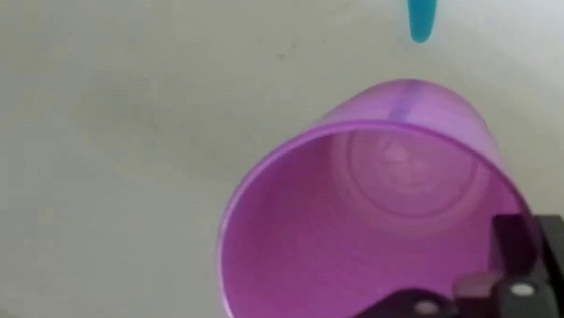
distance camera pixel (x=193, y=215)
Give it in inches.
Approximately 19.9 inches.
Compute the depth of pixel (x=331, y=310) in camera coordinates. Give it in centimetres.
I'd say 19.4 centimetres.
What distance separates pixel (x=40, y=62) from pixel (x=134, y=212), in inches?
approx 4.3 inches
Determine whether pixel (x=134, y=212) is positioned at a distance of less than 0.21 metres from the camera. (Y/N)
N.
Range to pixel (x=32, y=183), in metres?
The camera is 0.449 metres from pixel (x=32, y=183).
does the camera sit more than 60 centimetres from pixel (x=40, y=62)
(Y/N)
N.
